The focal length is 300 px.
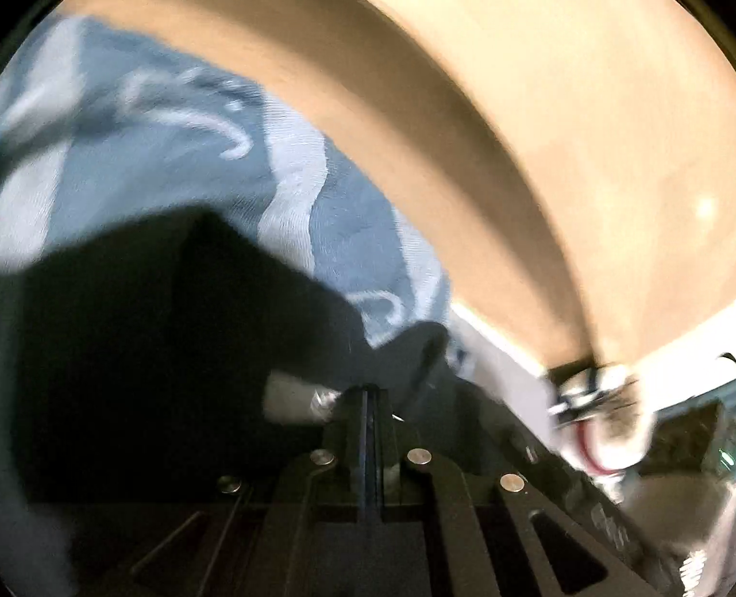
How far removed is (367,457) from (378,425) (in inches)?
0.63

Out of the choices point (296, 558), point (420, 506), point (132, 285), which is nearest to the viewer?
point (296, 558)

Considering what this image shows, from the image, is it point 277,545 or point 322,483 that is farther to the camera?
point 322,483

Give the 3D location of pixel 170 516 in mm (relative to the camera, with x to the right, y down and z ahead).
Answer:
(-48, 51, 44)

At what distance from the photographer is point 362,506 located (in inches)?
2.40

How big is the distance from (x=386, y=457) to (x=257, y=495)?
0.04m

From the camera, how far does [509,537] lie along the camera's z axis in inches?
1.81

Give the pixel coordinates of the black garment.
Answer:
(145,352)

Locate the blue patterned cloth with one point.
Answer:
(179, 150)

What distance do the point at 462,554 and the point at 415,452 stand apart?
0.04 m

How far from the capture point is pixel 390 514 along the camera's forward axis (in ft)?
0.20

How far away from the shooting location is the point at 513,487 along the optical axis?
0.06 meters

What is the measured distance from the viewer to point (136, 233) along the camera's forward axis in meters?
0.09

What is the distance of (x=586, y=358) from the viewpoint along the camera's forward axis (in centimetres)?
42.9

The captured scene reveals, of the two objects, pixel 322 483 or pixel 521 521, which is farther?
pixel 322 483

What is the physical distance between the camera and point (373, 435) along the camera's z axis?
8.9 centimetres

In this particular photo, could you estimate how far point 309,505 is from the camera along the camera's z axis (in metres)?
0.06

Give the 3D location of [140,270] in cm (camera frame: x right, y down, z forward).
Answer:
(-8.6, -1.2, 8.8)

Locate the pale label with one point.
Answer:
(295, 400)
